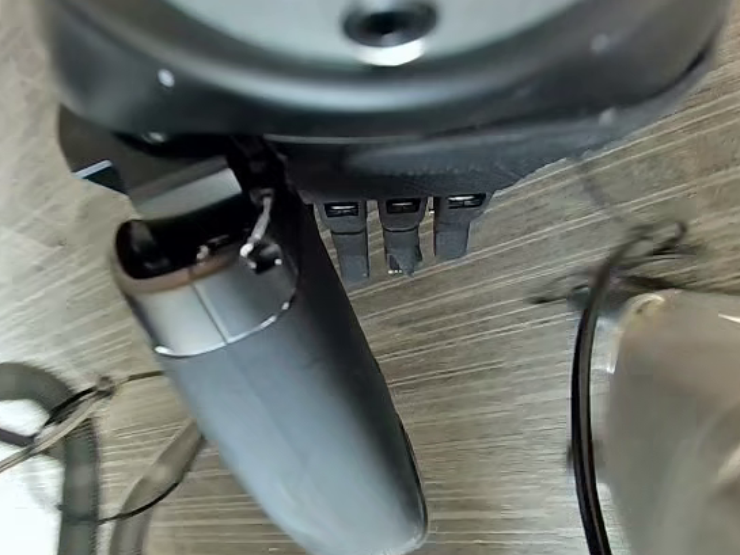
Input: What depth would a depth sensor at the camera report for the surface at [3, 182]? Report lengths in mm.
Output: Roughly 1129 millimetres.
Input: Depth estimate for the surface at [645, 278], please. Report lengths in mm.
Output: Roughly 567 millimetres.
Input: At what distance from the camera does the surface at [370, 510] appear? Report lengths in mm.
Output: Roughly 87 millimetres.
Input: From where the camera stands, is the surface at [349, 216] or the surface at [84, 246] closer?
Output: The surface at [349, 216].
